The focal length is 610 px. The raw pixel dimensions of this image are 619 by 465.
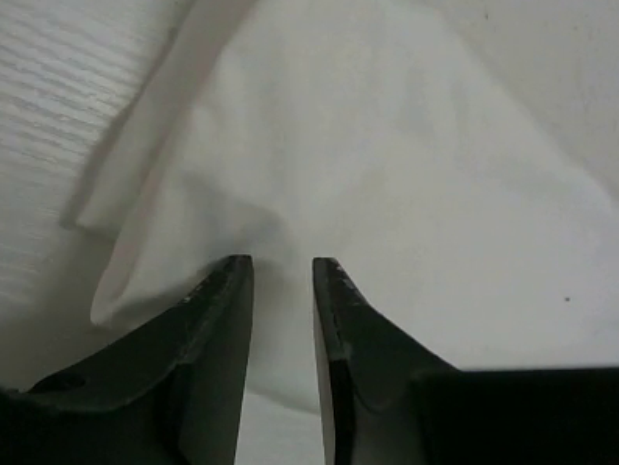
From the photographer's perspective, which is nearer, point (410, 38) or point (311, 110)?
point (311, 110)

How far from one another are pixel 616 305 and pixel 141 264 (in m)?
0.258

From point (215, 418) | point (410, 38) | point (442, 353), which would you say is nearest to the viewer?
point (215, 418)

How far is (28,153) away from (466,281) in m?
0.155

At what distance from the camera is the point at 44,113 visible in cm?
12.2

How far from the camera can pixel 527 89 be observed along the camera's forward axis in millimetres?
244

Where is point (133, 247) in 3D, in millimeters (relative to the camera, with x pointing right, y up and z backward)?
(-39, -3, -133)

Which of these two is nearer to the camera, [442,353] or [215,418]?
[215,418]

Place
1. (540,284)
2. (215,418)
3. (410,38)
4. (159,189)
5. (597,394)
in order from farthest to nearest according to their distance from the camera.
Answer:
1. (540,284)
2. (410,38)
3. (159,189)
4. (215,418)
5. (597,394)

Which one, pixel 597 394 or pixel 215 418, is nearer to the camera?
pixel 597 394

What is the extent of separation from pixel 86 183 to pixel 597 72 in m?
0.251

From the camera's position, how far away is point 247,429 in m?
0.164

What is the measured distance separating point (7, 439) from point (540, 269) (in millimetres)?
242

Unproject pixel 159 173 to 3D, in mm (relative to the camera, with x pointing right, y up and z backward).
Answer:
(-33, 13, -134)

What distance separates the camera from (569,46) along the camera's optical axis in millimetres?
266

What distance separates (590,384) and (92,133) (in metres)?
0.117

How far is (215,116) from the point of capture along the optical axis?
5.43 inches

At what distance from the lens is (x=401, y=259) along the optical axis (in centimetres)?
19.5

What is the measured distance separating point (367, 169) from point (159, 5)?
0.073m

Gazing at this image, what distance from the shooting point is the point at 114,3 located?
12.9 centimetres

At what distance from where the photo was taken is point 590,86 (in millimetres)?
282

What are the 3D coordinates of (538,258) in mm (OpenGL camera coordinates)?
(94, -10, -251)

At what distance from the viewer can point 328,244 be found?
17.1cm
